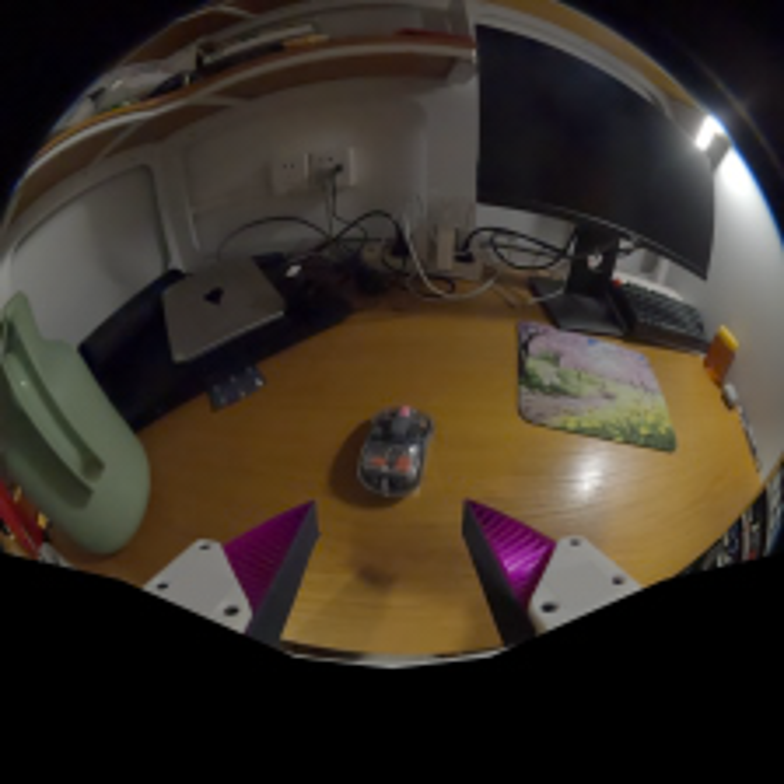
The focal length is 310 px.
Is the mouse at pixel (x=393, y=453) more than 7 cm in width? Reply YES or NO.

NO

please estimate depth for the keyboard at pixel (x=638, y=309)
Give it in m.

Its depth is about 0.412 m.

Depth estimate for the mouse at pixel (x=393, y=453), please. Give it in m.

Approximately 0.261 m.

